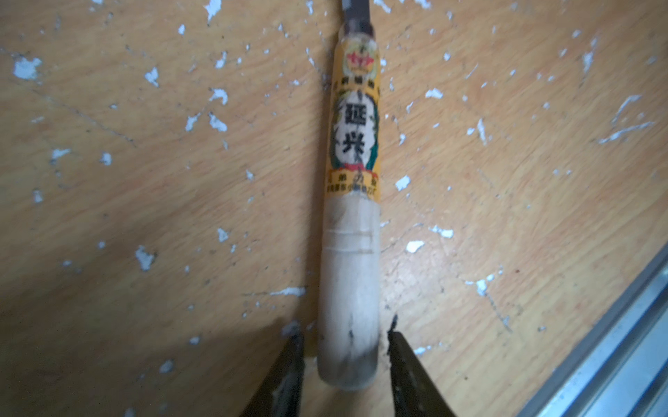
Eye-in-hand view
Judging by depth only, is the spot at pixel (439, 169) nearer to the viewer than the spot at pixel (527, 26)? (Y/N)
Y
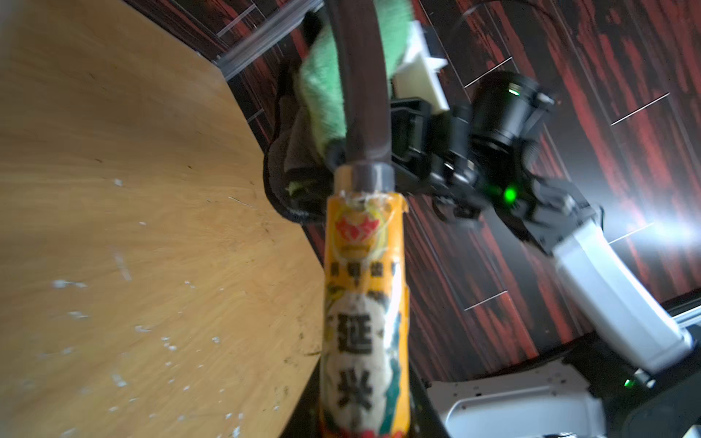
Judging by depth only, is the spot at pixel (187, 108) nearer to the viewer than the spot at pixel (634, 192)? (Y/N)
Y
